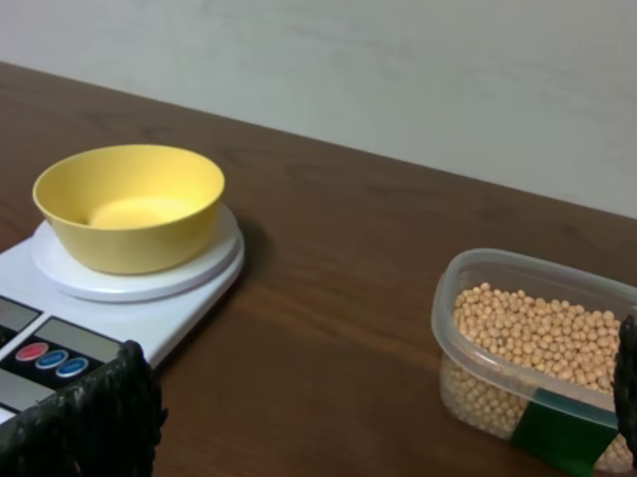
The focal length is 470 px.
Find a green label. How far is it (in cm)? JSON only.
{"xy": [564, 429], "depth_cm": 23.7}
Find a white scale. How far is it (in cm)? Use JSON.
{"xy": [30, 319], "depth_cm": 28.3}
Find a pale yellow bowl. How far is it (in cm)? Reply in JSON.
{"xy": [126, 197], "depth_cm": 36.4}
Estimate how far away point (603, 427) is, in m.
0.226
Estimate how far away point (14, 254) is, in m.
0.325
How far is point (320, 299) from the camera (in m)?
0.370
